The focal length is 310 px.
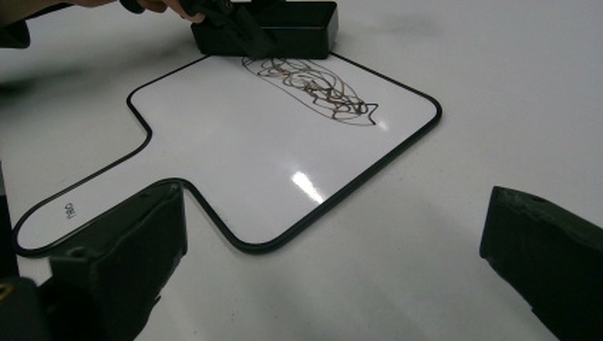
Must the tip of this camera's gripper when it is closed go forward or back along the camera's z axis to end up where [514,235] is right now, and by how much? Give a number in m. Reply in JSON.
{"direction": "back", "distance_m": 0.035}

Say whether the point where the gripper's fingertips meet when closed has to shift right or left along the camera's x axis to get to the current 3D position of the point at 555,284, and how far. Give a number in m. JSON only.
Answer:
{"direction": "right", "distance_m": 0.047}

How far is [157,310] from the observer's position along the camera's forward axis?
0.142 metres

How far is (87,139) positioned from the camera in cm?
23.4

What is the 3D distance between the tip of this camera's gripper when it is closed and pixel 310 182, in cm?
6.6

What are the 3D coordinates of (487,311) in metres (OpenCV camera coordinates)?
(0.077, 0.058, 0.126)

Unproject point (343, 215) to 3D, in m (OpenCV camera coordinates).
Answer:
(0.023, 0.024, 0.165)

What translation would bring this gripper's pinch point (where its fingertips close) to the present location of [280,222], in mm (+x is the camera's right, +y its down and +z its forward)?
(-19, 21, 51)

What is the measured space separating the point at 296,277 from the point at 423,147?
0.361 feet

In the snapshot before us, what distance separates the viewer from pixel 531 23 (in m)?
0.269

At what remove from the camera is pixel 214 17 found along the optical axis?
9.35 inches

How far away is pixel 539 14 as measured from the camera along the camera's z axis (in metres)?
0.276

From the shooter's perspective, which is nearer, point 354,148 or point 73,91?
point 354,148

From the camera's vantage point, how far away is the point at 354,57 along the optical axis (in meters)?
0.268

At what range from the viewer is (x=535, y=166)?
17.1 cm

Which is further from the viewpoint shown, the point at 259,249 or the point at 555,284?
the point at 259,249

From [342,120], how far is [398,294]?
11.7 cm

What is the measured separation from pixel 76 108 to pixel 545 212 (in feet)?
1.067

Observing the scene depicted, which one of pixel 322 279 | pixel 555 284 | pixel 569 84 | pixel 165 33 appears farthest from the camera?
pixel 165 33

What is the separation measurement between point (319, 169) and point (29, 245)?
0.167 meters

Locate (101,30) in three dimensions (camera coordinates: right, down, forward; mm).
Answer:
(-249, -175, 383)

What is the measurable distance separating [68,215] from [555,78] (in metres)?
0.333

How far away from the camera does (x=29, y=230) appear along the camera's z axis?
177 millimetres

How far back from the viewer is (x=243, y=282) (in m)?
0.147

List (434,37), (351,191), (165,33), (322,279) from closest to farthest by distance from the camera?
(322,279)
(351,191)
(434,37)
(165,33)

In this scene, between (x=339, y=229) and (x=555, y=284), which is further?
(x=339, y=229)

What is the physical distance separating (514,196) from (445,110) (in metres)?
0.147
